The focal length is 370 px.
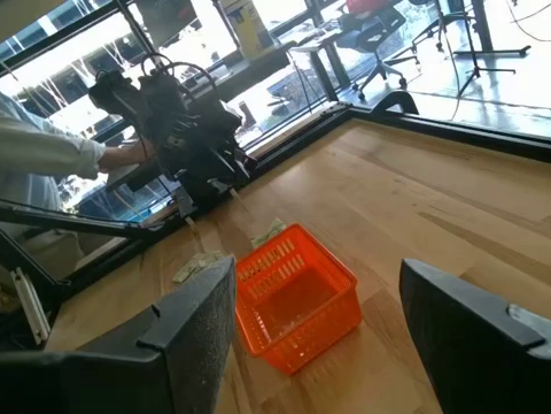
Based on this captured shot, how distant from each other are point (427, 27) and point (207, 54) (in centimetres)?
253.0

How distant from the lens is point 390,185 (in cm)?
52.8

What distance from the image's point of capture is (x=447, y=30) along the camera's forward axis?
10.935ft

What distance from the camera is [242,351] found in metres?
0.405

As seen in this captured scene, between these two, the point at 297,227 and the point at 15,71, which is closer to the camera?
the point at 297,227

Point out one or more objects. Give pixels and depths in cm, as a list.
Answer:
- bin (315, 322): 32.4 cm

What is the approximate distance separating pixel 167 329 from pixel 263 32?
4.172 ft

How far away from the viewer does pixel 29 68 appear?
272.7 centimetres

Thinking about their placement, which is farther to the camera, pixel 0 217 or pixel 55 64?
pixel 55 64

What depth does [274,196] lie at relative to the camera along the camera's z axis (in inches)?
26.96

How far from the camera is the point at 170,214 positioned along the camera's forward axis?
81.4 centimetres

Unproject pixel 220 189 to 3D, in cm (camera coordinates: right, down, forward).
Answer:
(-11.2, -3.7, 77.5)

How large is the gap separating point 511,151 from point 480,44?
3175 mm

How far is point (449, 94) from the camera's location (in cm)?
258.2

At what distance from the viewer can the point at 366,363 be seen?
0.320 m

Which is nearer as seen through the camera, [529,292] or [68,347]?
[529,292]

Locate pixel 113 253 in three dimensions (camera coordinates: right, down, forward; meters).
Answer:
(-0.336, 0.096, 0.780)

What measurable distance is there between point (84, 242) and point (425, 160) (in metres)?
0.711
